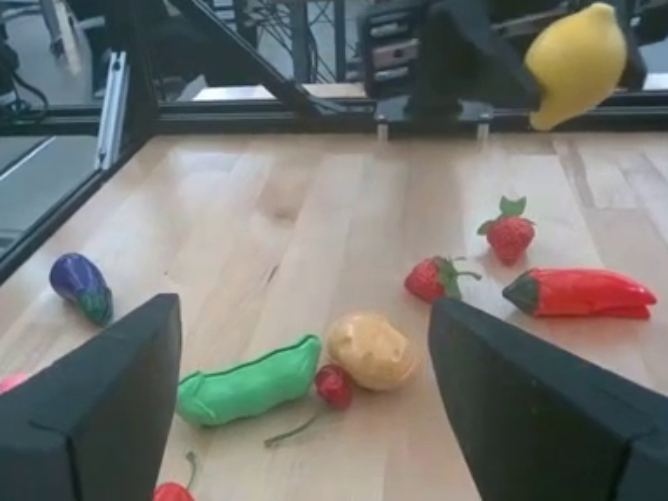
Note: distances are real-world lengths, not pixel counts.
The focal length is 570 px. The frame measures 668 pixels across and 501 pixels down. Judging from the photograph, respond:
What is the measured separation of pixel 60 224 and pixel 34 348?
0.626 ft

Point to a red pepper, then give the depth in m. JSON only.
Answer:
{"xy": [583, 290], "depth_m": 0.383}

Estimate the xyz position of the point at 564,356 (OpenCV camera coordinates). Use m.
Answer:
(0.032, 0.015, 0.085)

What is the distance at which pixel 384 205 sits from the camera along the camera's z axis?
1.750 ft

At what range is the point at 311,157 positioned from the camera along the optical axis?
63.5 cm

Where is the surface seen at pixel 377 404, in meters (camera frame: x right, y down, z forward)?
(0.024, 0.089, 0.336)

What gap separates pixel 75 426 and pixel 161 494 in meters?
0.232

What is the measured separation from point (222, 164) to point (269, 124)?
0.098 m

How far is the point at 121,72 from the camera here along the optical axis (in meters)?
0.665

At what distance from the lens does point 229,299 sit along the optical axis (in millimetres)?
422

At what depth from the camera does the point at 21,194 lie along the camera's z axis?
8.637 ft

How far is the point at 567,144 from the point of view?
0.626 metres

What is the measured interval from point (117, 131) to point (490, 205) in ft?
1.427

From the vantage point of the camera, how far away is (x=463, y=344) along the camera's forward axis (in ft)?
0.313

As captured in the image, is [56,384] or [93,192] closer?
[56,384]

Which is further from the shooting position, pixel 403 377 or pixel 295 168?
pixel 295 168

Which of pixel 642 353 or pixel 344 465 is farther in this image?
pixel 642 353

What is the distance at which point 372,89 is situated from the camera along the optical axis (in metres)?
0.352
